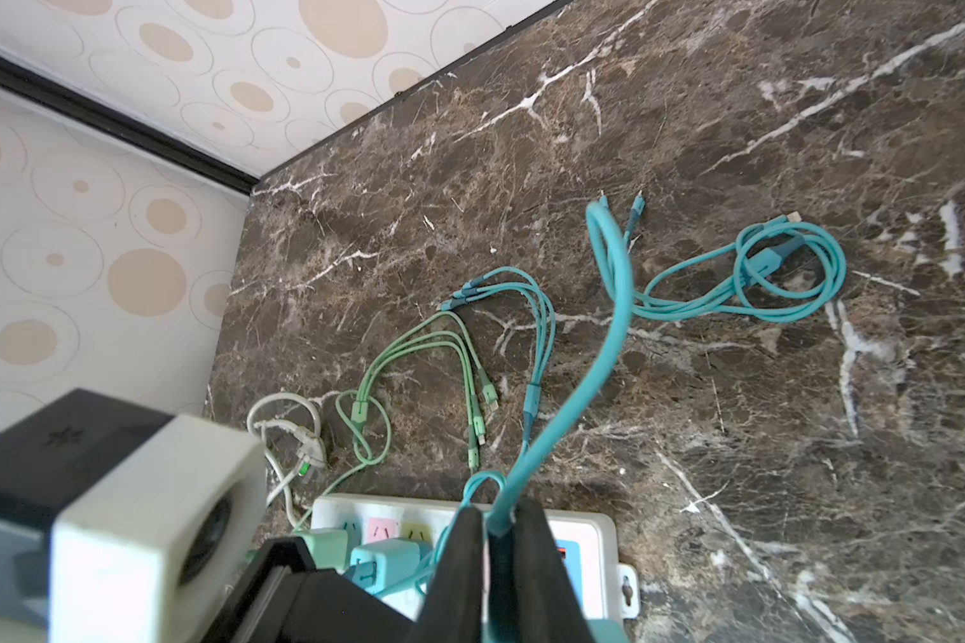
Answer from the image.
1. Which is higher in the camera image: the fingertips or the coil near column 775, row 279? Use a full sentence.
In the camera image, the coil near column 775, row 279 appears higher than the fingertips.
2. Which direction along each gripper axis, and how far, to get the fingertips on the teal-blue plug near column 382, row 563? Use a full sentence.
The arm brings its fingertips to the teal-blue plug near column 382, row 563 by translating the gripper 8.1 centimeters left, 20.4 centimeters down and 11.9 centimeters forward.
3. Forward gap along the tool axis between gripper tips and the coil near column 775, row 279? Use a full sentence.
Moving straight along its axis, the tool tip reaches the level of the coil near column 775, row 279 after 18.2 centimeters.
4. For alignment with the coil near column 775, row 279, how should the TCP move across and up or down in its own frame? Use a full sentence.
The alignment correction needed for the coil near column 775, row 279 in the gripper's frame is 17.4 centimeters right and 3.2 centimeters down.
